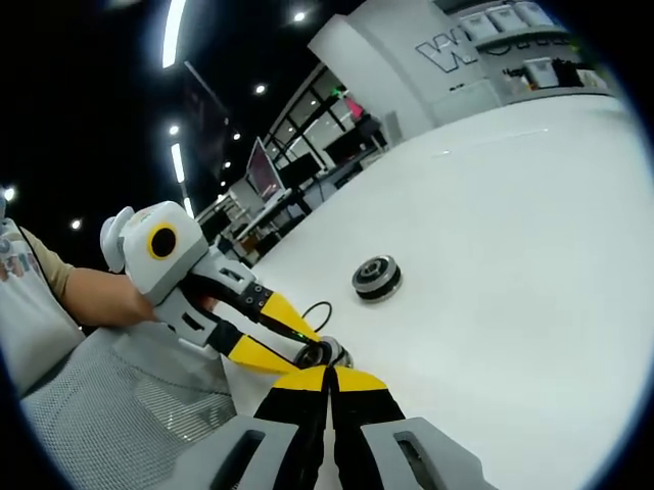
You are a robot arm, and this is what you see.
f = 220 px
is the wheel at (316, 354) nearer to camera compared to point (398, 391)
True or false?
False

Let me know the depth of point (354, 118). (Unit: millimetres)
2150 mm

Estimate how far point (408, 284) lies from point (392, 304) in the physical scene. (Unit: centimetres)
2.2 cm

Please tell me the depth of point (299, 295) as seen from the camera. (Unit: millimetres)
273 mm

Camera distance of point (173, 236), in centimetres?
13.3 cm

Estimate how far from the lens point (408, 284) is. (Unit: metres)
0.168 m

